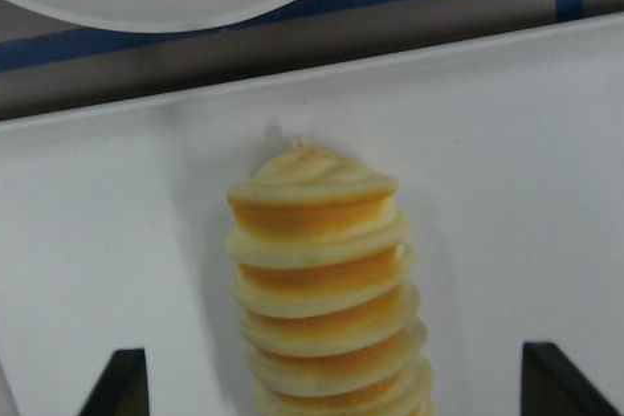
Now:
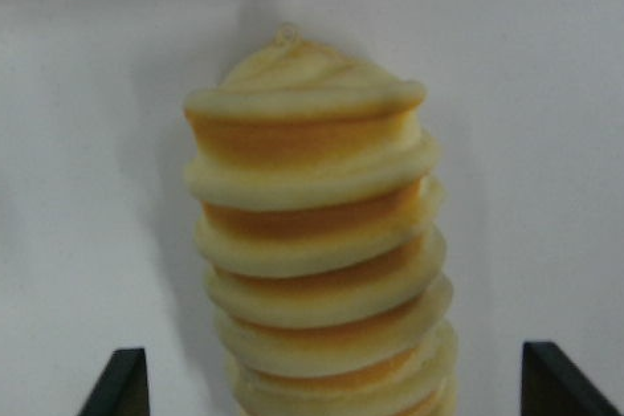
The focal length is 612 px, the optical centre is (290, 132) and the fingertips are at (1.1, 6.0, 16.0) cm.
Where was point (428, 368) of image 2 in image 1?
[410, 393]
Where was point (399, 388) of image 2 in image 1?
[387, 408]
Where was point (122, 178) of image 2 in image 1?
[178, 245]
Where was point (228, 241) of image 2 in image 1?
[257, 292]
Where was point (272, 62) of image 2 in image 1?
[289, 164]
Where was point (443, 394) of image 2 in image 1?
[423, 415]
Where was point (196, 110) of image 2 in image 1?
[236, 198]
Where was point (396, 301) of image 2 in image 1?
[382, 337]
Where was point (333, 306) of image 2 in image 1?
[335, 340]
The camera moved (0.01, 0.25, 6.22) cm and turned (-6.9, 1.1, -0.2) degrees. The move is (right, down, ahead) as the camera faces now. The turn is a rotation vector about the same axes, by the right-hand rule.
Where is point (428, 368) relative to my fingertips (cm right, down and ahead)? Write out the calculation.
Same point in image 1: (410, 393)
Lens distortion: small
With the camera's turn undone = (410, 393) rotated by (6.9, -1.1, 0.2) degrees = (392, 309)
Disparity in y = 309 - 368 = -59 px
Pixels from centre = 309 - 132 = 177 px
Depth = (focal length * move down - pixels from centre * move ahead) / disparity = (612 * 0.25 - 177 * 6.22) / (-59) = (153 - 1100.94) / (-59) = -947.94 / (-59) = 16.1 cm
Right of the camera = (x - centre x) * depth / focal length = (428 - 290) * 16.1 / 612 = 3.6 cm
Down from the camera = (y - centre y) * depth / focal length = (368 - 132) * 16.1 / 612 = 6.2 cm
From the fingertips = (right, down, depth) - fingertips = (3.6, 6.2, 16.1) - (1.1, 6.0, 16.0) = (2.5, 0.2, 0.1) cm
Between the fingers? maybe
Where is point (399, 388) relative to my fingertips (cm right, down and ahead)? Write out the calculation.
Same point in image 1: (387, 408)
Lens distortion: small
With the camera's turn undone = (387, 408) rotated by (6.9, -1.1, 0.2) degrees = (370, 323)
Disparity in y = 323 - 388 = -65 px
Pixels from centre = 323 - 132 = 191 px
Depth = (focal length * move down - pixels from centre * move ahead) / disparity = (612 * 0.25 - 191 * 6.22) / (-65) = (153 - 1188.02) / (-65) = -1035.02 / (-65) = 15.9 cm
Right of the camera = (x - centre x) * depth / focal length = (399 - 290) * 15.9 / 612 = 2.8 cm
Down from the camera = (y - centre y) * depth / focal length = (388 - 132) * 15.9 / 612 = 6.7 cm
From the fingertips = (right, down, depth) - fingertips = (2.8, 6.7, 15.9) - (1.1, 6.0, 16.0) = (1.7, 0.7, -0.1) cm
Between the fingers? yes
